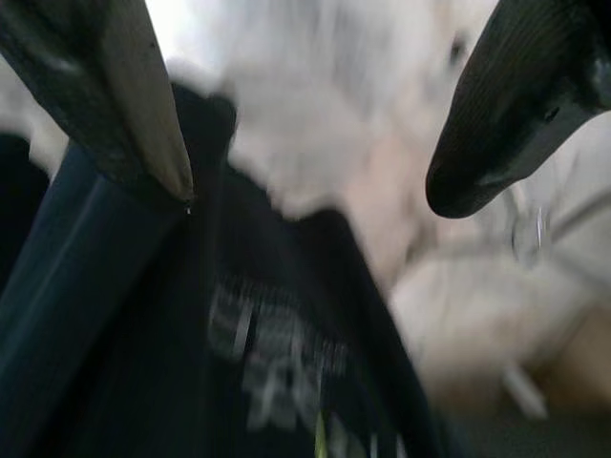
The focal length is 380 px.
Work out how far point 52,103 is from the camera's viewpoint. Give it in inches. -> Roughly 2.4in.
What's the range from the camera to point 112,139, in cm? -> Roughly 6.6cm.
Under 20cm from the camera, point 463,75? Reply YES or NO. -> YES.
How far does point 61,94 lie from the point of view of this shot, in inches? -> Roughly 2.4in.
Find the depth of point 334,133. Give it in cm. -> Roughly 74.0cm.
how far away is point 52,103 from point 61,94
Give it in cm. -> Roughly 0.3cm.
